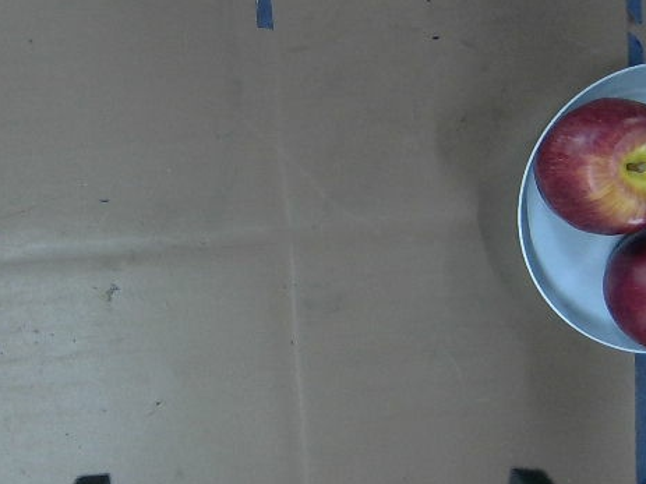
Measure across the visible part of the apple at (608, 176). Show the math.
True size ≈ 7.4 cm
Opposite edges: (595, 231), (628, 100)
Apparent size = sqrt((628 - 595)^2 + (231 - 100)^2) = 135 px
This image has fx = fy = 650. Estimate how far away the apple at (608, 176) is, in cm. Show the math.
Distance from the camera = focal length * true size / apparent size = 650 * 7.4 / 135 = 35.6 cm
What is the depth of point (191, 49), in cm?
41.8
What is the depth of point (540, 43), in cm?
41.4
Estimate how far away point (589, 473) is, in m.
0.439
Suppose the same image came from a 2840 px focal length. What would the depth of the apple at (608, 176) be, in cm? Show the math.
Distance from the camera = focal length * true size / apparent size = 2840 * 7.4 / 135 = 155.7 cm
